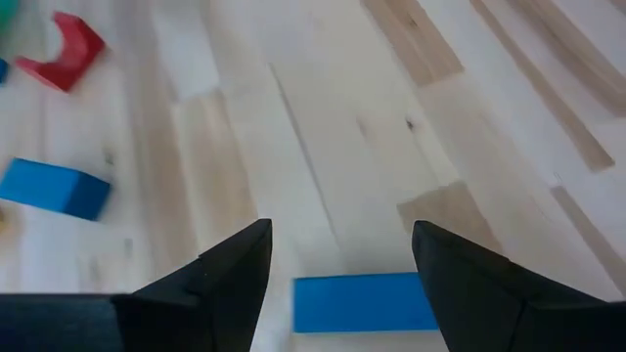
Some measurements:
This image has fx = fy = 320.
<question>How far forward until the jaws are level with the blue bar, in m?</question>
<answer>0.044 m.</answer>
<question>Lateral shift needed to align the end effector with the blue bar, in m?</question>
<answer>Right 0.016 m.</answer>
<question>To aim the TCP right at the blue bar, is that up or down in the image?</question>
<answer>Down.</answer>
